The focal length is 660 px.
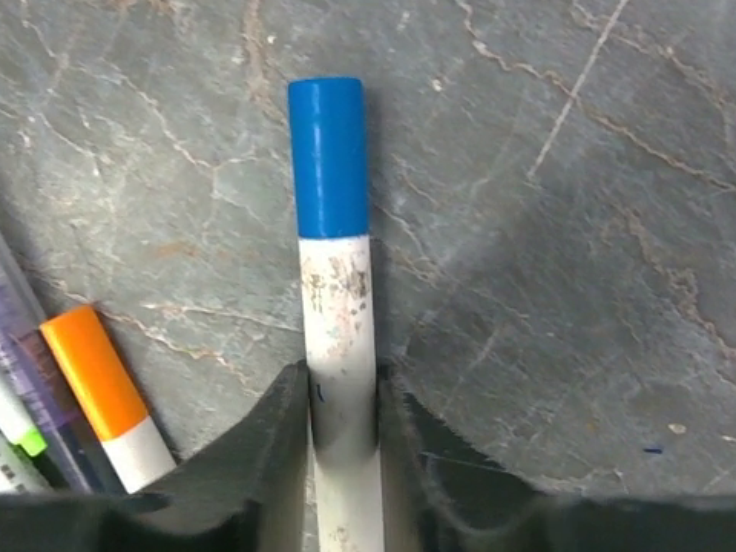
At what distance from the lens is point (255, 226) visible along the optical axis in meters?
0.148

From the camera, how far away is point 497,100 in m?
0.141

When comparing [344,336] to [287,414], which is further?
[344,336]

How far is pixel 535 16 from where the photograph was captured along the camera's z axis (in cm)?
13.8

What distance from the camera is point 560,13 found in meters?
0.137

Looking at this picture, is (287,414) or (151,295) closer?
(287,414)

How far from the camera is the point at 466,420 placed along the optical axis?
0.505 feet

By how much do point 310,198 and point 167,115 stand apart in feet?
0.127

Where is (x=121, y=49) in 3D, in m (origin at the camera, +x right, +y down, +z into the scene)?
(-0.053, -0.048, 0.142)

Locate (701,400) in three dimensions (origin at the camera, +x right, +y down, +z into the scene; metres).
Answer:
(0.076, 0.028, 0.151)

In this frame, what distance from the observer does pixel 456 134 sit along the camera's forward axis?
0.467 feet

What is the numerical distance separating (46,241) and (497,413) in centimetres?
11.1

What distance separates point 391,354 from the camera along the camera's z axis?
0.152 metres

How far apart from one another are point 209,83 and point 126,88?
0.018 m

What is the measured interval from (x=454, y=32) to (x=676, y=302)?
0.075 m

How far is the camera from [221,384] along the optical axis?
155mm

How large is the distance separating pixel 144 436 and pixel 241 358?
2.9 centimetres

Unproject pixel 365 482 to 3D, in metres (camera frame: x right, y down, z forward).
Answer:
(-0.001, 0.045, 0.143)

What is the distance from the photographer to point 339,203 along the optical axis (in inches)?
5.23
